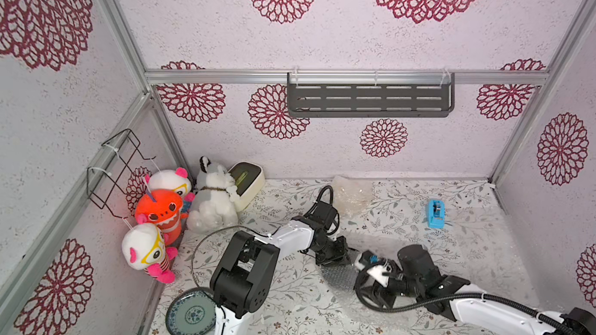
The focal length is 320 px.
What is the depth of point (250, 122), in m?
1.092
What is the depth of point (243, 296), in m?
0.561
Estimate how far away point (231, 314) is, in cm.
58.4
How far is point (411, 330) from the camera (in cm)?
87.2
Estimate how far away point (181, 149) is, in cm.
115.9
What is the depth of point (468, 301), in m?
0.582
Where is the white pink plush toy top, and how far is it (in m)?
(178, 180), 0.960 m
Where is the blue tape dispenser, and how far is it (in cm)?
(436, 210), 110.4 cm
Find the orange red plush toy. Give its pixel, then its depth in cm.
(161, 208), 90.7 cm
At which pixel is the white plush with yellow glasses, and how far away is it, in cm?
(144, 248), 81.9 cm
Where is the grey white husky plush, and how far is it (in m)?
(214, 208), 1.003 m
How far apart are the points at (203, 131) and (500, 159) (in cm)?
108.7
